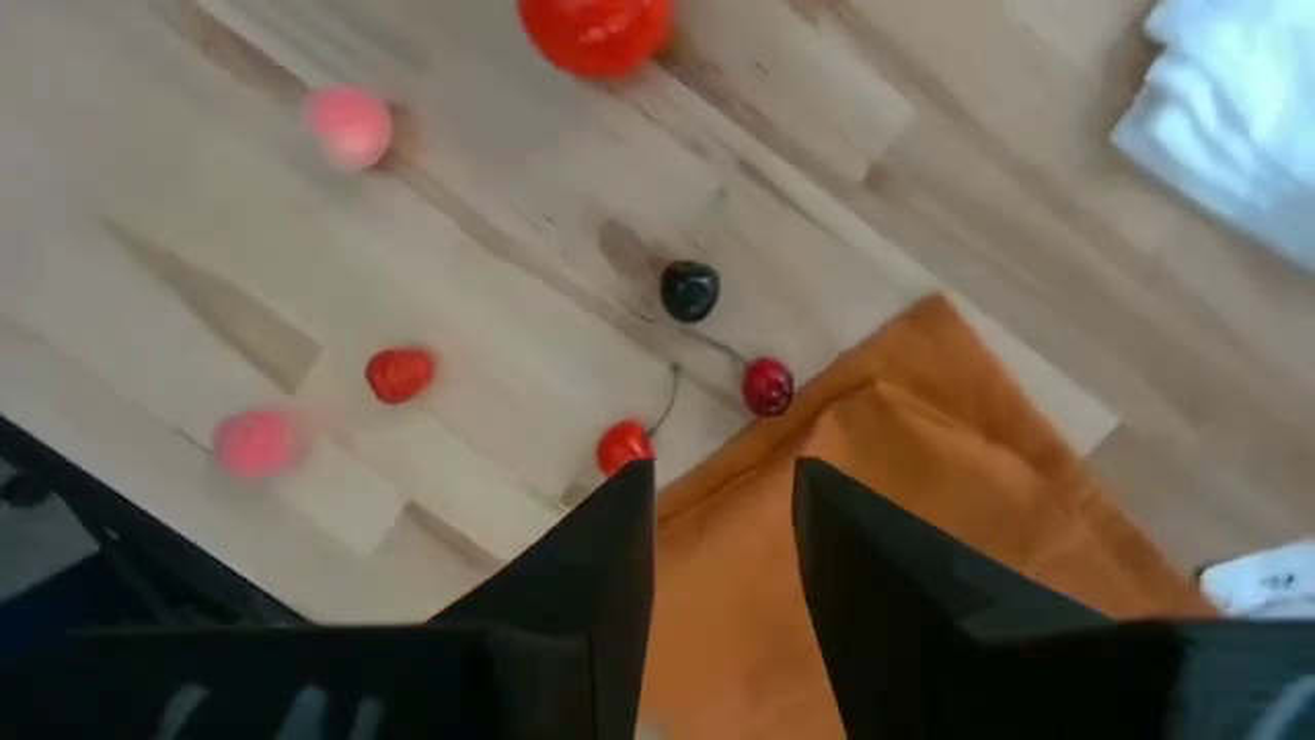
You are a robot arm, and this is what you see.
Find the distance between the red cherry at column 769, row 381 and the red ball at column 596, row 38. Give it in inches. No need to be exact. -> around 5 in
Across, is the dark cherry at column 691, row 280 bigger than 0.38 in? True or false? -> true
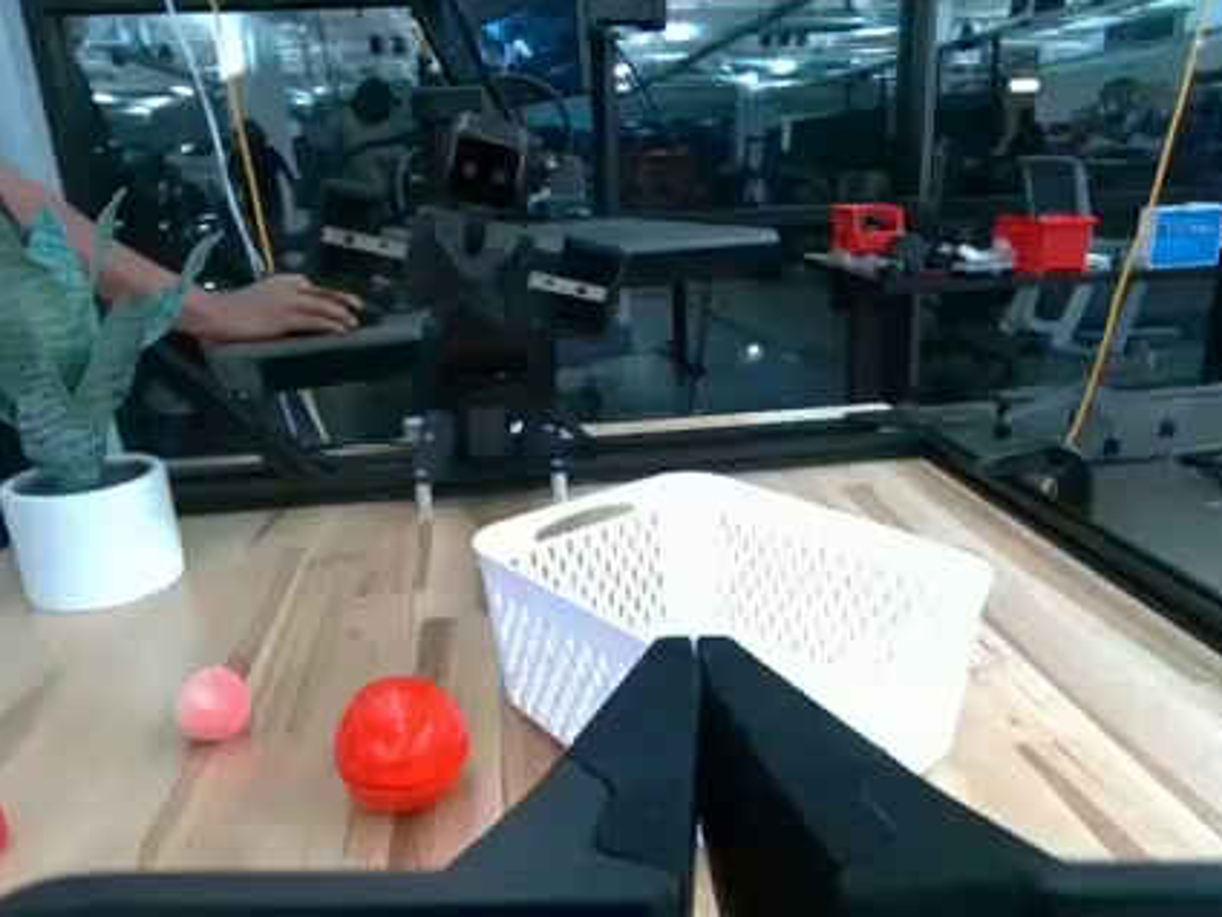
Across, is the large red ball at column 402, row 742 bigger than 3 in? True or false? -> false
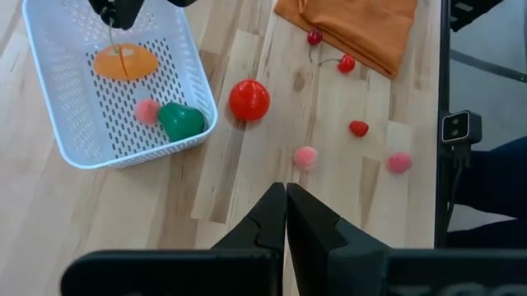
Across, is the red ball at column 249, row 101 bigger than 1 in? True or false? -> true
